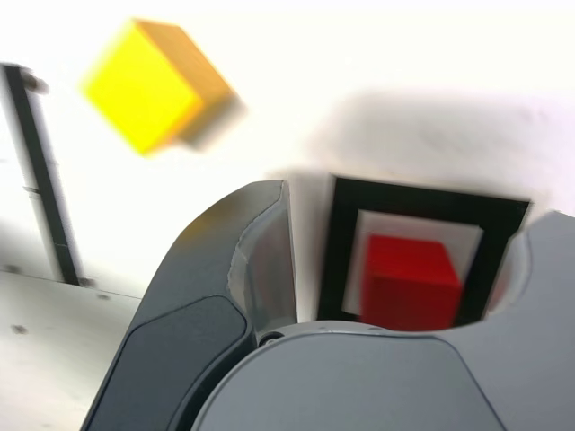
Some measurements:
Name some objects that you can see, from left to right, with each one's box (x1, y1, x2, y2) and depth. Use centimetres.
- black metal bar: [2, 65, 80, 286]; 21.3 cm
- yellow cube: [84, 20, 233, 154]; 13.8 cm
- black square frame: [317, 177, 530, 326]; 17.6 cm
- red cube: [360, 235, 462, 331]; 15.9 cm

